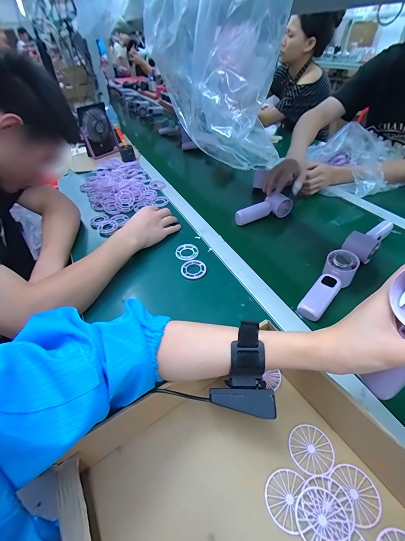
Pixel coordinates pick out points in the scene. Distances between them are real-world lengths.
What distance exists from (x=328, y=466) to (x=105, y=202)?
75.5 cm

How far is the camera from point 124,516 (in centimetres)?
26.9

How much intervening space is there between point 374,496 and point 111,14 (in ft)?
3.43

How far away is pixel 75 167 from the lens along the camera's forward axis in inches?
41.77

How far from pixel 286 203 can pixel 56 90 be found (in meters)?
0.57

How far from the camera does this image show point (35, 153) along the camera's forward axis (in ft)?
1.83

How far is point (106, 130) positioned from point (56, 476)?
1.15 m

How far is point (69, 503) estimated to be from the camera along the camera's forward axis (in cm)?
23.2

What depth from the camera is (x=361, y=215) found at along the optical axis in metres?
0.82

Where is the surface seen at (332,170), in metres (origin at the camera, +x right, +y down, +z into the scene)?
(0.385, -0.297, 0.752)

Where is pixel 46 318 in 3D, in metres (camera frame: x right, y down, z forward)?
(-0.165, 0.050, 0.268)

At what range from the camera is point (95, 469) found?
0.960ft

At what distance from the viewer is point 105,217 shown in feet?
2.31

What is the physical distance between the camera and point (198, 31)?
304 mm

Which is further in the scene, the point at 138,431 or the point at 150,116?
the point at 150,116

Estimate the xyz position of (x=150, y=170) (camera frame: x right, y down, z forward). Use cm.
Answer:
(-21.4, -40.8, 103.8)

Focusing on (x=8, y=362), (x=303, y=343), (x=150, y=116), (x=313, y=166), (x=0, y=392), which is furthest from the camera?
(x=150, y=116)

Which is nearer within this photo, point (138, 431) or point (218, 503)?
point (218, 503)

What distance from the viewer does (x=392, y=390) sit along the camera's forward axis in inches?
10.42

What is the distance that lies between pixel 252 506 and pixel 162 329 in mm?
208

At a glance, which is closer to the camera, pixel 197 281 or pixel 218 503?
pixel 218 503

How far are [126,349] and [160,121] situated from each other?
6.641 ft

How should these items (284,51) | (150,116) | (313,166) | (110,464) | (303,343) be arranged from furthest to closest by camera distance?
1. (150,116)
2. (284,51)
3. (313,166)
4. (110,464)
5. (303,343)
